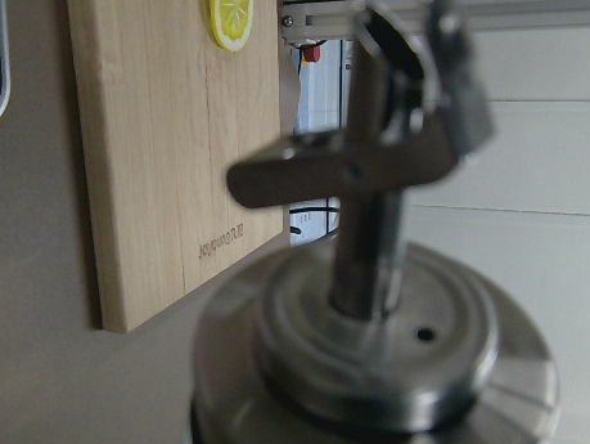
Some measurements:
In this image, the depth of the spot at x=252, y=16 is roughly 18.0 in.
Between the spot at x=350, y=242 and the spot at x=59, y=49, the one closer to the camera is the spot at x=350, y=242.
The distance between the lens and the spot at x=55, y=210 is 11.6 in.
